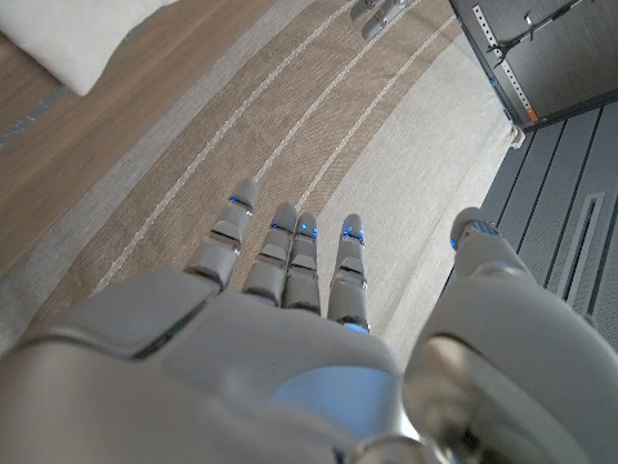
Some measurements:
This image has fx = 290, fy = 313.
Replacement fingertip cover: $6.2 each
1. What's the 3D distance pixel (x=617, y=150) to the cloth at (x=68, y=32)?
86.3 inches.
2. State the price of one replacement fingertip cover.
$6.2 each
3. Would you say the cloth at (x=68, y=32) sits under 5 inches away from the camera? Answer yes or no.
No.
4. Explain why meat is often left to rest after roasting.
Resting lets the juices settle back through the meat so that less runs out when it is cut.
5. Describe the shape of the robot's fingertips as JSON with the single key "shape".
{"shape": "rounded"}
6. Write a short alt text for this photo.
A grey robotic hand reaches out over a striped brown and pale grey woven surface.
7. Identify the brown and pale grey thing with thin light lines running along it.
It is a striped piece of woven fabric, such as a rug or mat.
